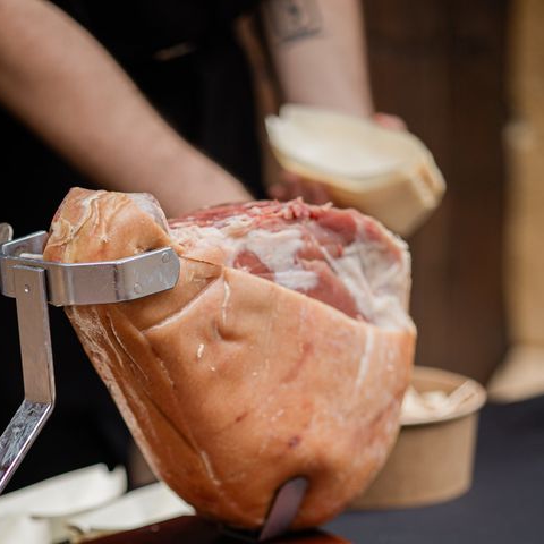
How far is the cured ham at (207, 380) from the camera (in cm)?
159.2
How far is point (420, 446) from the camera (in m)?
1.943
